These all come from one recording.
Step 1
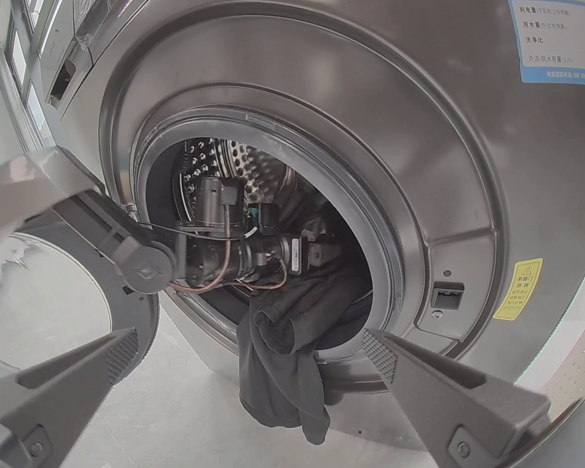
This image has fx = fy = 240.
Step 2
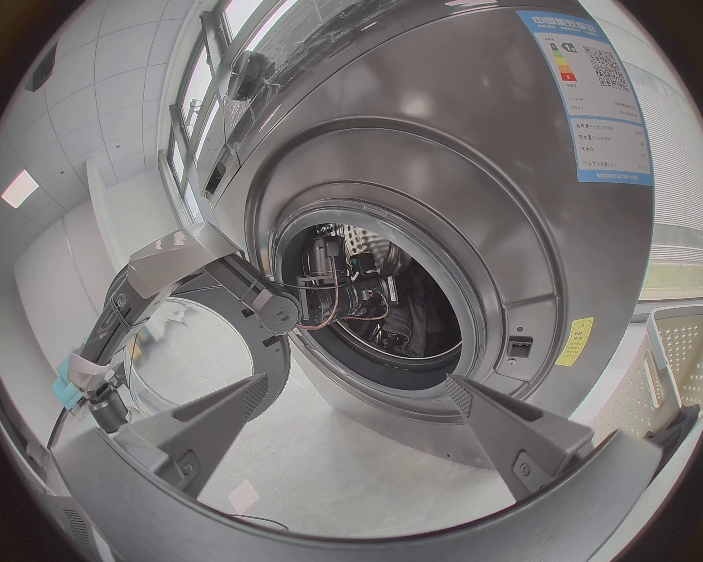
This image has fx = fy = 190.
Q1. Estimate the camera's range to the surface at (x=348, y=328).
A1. approximately 0.419 m

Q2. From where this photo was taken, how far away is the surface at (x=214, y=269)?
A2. approximately 0.207 m

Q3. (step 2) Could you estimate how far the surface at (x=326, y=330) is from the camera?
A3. approximately 0.397 m

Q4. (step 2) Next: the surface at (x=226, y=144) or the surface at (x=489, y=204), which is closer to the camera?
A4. the surface at (x=489, y=204)

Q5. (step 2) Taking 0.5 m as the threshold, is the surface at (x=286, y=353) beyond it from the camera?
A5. no

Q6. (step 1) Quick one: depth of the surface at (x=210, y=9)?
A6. approximately 0.102 m

